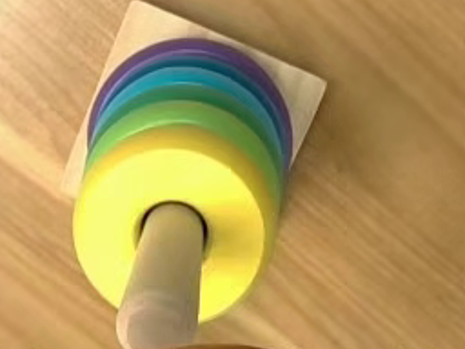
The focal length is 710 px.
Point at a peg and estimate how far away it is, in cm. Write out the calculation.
Pixel: (168, 286)
Edges: (129, 279), (198, 285)
Apparent size = sqrt((198 - 129)^2 + (285 - 279)^2) = 69 px
Real size ≈ 1.3 cm
Distance from the camera = focal length * real size / apparent size = 710 * 1.3 / 69 = 13.4 cm
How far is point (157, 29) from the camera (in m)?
0.273
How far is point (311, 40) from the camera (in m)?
0.294
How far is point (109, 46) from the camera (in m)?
0.294
